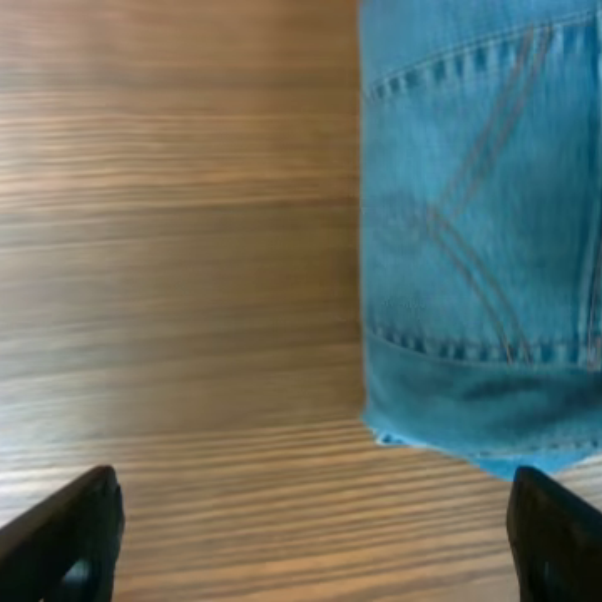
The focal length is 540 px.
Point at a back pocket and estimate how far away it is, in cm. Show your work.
Position in the image: (499, 119)
Edges: (495, 35), (495, 360)
Apparent span = 360 - 35 = 325 px
Physical span: about 14.3 cm
Distance from the camera = focal length * physical span / apparent span = 540 * 14.3 / 325 = 23.8 cm
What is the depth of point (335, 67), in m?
0.253
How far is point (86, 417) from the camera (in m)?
0.279
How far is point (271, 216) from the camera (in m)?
0.267
